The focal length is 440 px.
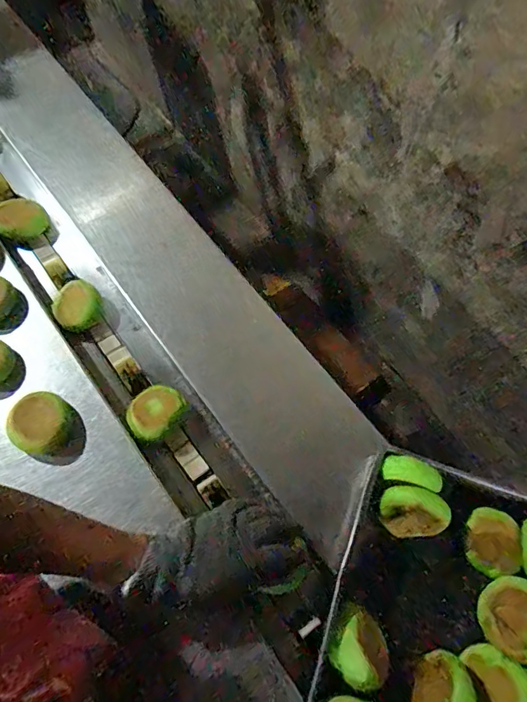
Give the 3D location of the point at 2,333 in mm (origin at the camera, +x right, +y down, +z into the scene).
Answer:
(-364, -24, 617)

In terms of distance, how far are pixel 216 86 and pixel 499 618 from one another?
162.3 cm

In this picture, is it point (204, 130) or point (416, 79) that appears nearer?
point (416, 79)

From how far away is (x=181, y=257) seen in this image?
699 mm

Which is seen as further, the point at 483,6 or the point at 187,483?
the point at 483,6

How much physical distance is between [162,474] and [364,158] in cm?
92.8

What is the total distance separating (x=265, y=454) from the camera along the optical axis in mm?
619

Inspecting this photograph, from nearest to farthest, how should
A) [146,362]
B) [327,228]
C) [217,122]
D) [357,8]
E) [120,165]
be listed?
[146,362], [120,165], [357,8], [327,228], [217,122]

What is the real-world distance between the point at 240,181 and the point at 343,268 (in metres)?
0.518

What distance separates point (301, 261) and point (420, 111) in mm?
703

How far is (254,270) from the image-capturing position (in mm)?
1651

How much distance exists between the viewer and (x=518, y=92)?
2.445ft

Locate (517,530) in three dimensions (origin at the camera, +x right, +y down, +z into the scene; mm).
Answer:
(309, 219, 539)

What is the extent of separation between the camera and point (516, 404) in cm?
112.4

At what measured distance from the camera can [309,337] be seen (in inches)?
63.20

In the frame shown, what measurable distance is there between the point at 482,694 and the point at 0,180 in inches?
40.28

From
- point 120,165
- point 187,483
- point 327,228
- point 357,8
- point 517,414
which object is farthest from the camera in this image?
point 327,228

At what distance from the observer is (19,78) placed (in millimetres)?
821

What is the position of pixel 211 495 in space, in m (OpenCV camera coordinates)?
(-0.072, 0.197, 0.606)

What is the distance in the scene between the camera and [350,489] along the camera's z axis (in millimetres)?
599

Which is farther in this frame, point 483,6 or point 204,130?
point 204,130

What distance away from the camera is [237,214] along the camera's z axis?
5.358ft

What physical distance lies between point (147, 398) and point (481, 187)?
0.781 metres
